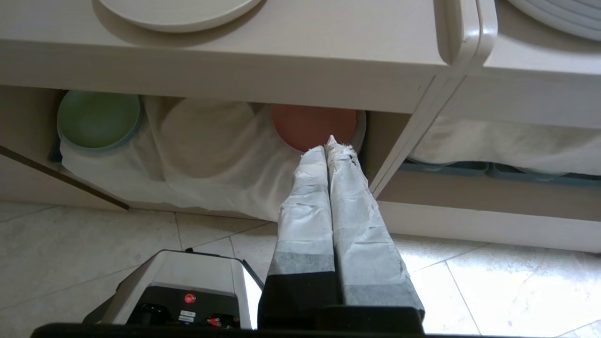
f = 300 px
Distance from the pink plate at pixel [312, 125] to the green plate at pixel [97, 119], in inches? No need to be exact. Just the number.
21

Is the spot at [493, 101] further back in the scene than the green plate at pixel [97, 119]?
no

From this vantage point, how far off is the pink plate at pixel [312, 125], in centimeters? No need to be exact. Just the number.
71

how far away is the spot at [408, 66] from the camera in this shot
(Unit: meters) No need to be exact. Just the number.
0.29

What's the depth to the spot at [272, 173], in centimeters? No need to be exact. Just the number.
71

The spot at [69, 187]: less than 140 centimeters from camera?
yes

